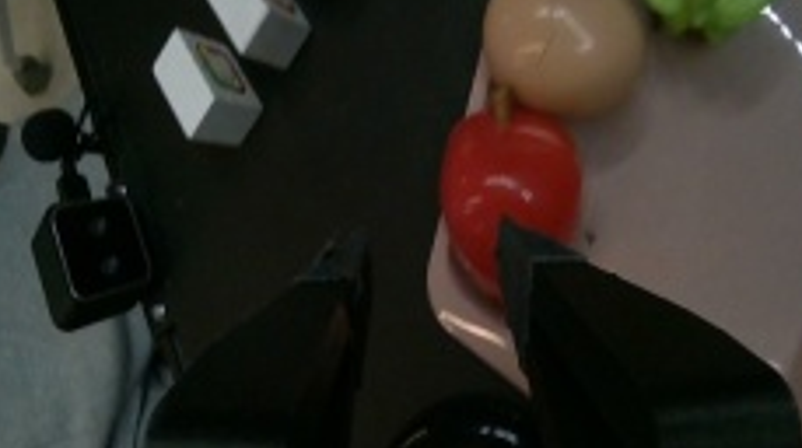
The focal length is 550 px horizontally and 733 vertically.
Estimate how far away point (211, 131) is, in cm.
28.7
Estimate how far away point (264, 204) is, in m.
0.302
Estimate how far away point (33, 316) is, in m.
0.391
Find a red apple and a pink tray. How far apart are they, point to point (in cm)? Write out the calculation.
Red apple: at (523, 166), depth ≈ 19.8 cm
Pink tray: at (723, 190), depth ≈ 21.2 cm
Difference in the image plane ≈ 8.1 cm
Depth difference = 21.2 − 19.8 = 1.4 cm
Distance = √(difference in the image plane² + depth difference²) = √(8.1² + 1.4²) = 8.2 cm
